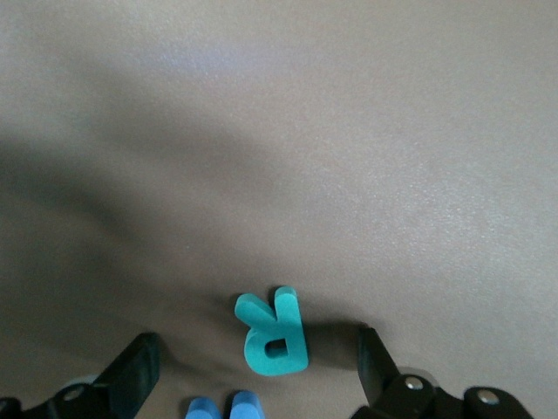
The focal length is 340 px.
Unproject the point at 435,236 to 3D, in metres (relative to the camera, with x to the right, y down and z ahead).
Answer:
(0.065, 0.011, 0.142)

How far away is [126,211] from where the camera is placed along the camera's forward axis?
0.137 meters

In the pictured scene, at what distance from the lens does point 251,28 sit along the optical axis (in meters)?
0.132

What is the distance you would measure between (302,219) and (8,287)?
12.5cm

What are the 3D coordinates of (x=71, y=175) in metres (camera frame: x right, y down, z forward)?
(-0.084, -0.014, 0.135)

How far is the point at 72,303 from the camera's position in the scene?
0.140 m

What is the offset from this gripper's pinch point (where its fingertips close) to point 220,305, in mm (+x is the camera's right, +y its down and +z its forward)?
(-15, -20, -22)

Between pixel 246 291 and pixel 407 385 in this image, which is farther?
pixel 246 291

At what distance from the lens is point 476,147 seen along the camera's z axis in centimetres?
14.0

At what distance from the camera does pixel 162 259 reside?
13.9 cm

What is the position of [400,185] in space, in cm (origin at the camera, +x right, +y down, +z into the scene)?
(5.0, -1.1, 14.0)

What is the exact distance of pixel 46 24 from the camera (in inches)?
5.11

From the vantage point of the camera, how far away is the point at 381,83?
0.136m

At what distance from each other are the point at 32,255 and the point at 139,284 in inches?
1.77

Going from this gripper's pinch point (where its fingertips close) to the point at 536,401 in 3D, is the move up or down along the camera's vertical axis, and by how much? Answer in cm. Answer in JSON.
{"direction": "down", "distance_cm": 2.6}

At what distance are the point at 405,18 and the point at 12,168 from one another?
0.554 feet

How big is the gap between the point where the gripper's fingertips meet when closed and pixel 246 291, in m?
0.034

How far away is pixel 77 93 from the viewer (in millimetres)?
132

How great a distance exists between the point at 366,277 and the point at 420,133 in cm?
6.4

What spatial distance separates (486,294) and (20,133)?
8.07 inches

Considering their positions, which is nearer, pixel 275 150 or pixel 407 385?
pixel 407 385

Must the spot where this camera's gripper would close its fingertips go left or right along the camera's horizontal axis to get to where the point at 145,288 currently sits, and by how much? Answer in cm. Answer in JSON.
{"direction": "left", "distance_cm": 4.6}

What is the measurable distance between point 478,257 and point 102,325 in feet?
0.533

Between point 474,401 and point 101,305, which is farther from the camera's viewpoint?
point 101,305

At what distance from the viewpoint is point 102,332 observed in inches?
5.57
